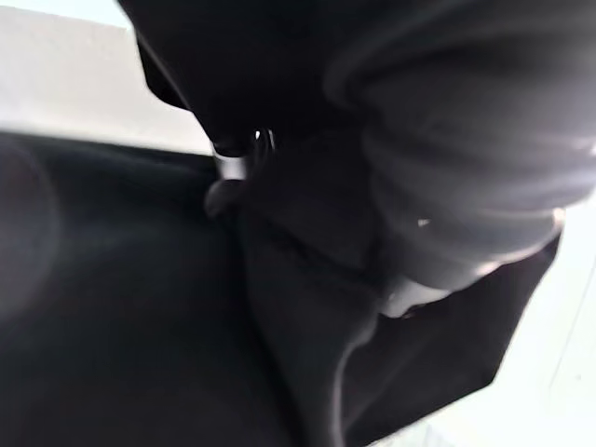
**depth of the surface at (346, 340)**
about 9.2 cm

**Which of the surface at (30, 155) and the surface at (347, 90) is the camera farther from?**
the surface at (30, 155)

**I want the depth gap: how far behind the surface at (279, 425) is the surface at (111, 165)?**
about 5.4 cm

**Depth of the surface at (287, 19) from the viewer?**
about 7.2 cm

**I'm checking: the surface at (313, 301) further than 3.9 cm from the camera? Return a boolean.**
true

